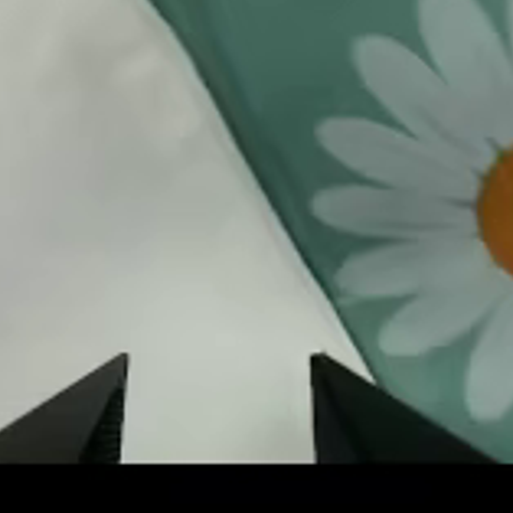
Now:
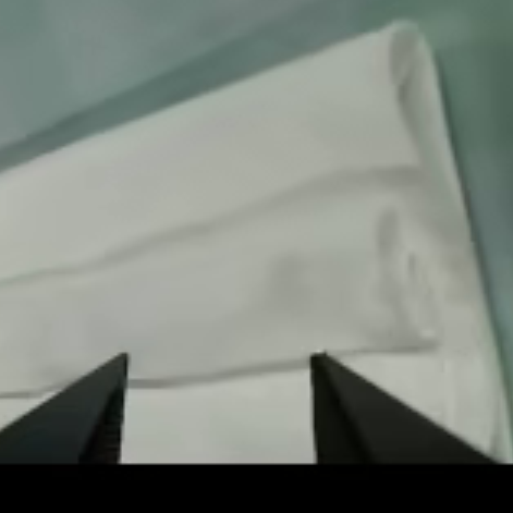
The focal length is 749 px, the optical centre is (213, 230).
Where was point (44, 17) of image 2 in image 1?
out of view
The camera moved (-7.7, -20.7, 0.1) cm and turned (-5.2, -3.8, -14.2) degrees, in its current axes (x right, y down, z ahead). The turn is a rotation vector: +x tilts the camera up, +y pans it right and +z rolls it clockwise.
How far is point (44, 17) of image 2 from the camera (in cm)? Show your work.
Match in image 1: out of view, so can't triangulate
Depth by eye ≈ 27.8 cm
